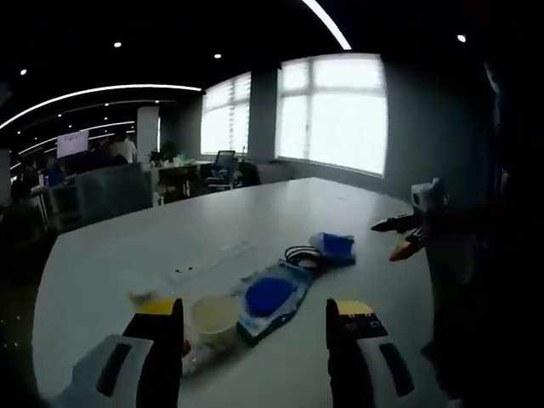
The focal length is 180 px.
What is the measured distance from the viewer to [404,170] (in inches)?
62.10

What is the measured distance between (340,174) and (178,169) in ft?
8.771

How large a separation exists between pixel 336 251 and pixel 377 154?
6.589 feet

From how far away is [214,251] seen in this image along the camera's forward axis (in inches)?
20.07

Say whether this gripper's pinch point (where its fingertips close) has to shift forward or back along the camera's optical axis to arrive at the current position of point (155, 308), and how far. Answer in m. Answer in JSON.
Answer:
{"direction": "back", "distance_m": 0.042}

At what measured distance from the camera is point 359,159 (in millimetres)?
2039

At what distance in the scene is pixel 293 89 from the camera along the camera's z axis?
7.721 feet

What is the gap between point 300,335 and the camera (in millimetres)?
264

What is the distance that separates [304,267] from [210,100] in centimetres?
472.0

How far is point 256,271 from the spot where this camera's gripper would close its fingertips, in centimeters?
32.1

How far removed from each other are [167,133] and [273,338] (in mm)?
6677

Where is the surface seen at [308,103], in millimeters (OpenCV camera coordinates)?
(672, -1681, 2269)

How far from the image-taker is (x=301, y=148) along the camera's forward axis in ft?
8.589

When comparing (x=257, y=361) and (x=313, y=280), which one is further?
(x=313, y=280)

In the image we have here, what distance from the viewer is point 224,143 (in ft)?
12.376

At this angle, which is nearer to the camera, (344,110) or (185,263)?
(185,263)

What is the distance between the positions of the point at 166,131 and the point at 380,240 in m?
6.682

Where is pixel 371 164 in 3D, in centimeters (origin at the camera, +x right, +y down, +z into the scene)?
(136.5, -64.4, 192.5)

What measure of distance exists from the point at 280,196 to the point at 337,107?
190.6 centimetres

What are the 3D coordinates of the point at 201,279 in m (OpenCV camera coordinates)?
(-0.151, 0.153, 0.394)

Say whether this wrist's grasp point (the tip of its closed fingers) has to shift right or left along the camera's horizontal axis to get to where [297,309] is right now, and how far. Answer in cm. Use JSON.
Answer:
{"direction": "right", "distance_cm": 6.7}

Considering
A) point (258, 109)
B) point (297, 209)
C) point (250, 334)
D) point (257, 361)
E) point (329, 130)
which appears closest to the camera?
point (257, 361)

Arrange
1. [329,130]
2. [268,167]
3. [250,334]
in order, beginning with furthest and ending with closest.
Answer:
[329,130] → [268,167] → [250,334]

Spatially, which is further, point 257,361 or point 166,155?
point 166,155

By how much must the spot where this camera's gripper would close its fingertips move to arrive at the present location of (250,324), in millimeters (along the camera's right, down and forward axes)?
(-21, 137, 146)

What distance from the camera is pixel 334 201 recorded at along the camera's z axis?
996 mm

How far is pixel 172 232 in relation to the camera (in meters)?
0.603
